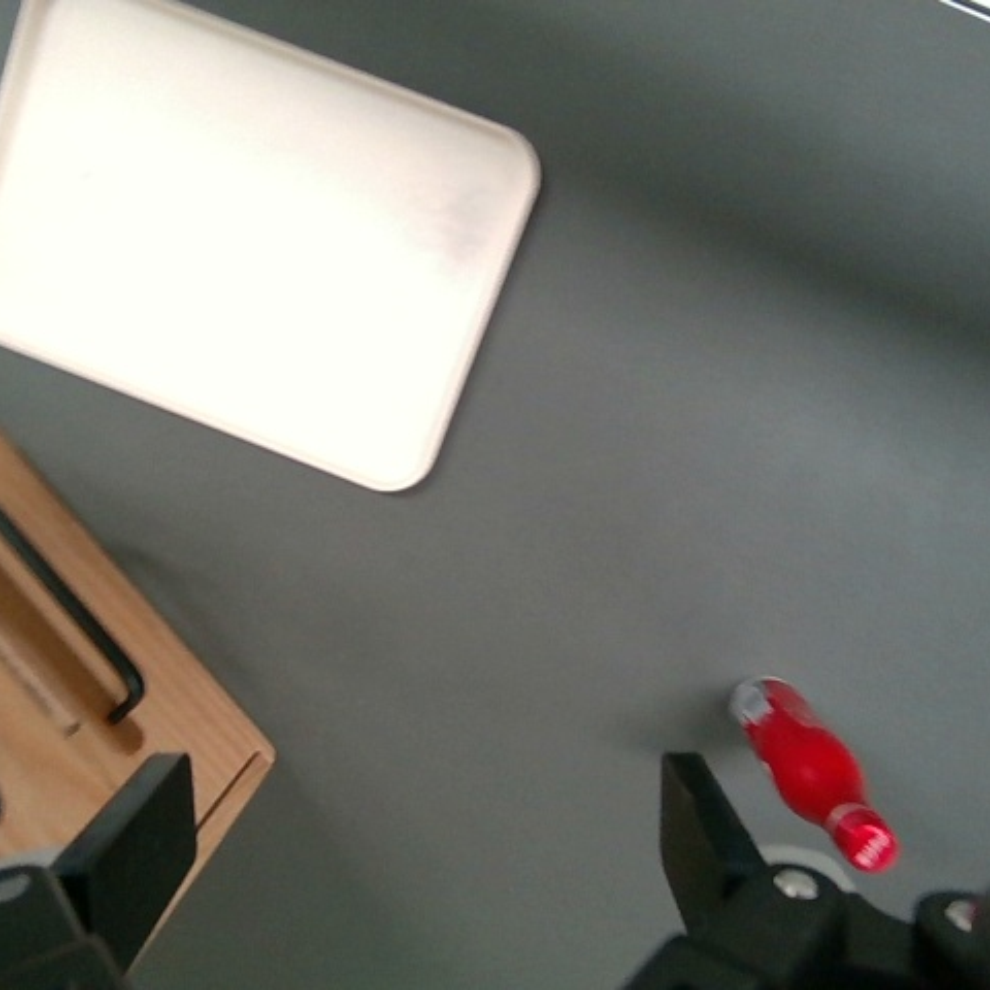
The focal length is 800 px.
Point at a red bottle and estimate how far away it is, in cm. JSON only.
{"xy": [817, 778], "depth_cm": 45.9}
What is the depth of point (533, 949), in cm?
62.9
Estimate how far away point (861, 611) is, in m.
0.579
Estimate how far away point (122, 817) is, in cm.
11.8
